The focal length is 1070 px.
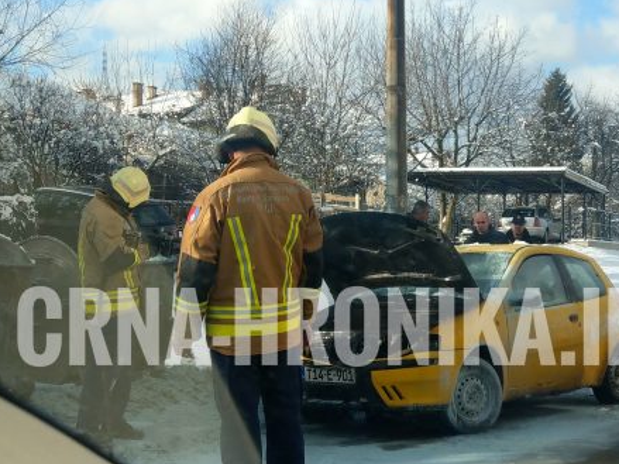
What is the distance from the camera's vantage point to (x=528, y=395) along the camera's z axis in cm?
862

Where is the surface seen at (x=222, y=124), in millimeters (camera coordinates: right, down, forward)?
(-1760, -2168, 22009)

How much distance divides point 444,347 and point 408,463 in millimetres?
1262

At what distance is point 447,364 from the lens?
7815mm

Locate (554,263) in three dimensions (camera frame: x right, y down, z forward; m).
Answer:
(2.16, 0.27, 9.28)

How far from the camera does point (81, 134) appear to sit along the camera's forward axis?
16724 mm

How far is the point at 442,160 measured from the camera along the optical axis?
33680 mm

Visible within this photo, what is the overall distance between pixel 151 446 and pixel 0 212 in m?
3.15

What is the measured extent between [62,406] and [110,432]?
1.91 meters

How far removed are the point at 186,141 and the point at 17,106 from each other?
21.0 ft

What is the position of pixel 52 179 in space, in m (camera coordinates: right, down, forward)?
(-3.25, -0.65, 13.87)

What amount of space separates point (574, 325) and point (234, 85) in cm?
1511

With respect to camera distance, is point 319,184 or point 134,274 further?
point 319,184

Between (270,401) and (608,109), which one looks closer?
(270,401)

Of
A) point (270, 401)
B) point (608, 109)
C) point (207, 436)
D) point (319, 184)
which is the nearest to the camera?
point (270, 401)

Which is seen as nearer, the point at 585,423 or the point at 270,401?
the point at 270,401

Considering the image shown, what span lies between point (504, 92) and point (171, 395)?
27119mm

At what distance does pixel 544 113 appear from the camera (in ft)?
139

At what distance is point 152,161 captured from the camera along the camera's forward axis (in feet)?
55.6

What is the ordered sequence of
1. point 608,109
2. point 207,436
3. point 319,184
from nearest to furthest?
point 207,436
point 319,184
point 608,109

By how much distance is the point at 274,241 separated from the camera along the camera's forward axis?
5085 mm

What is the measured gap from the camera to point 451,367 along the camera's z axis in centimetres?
784

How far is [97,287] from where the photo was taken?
716cm
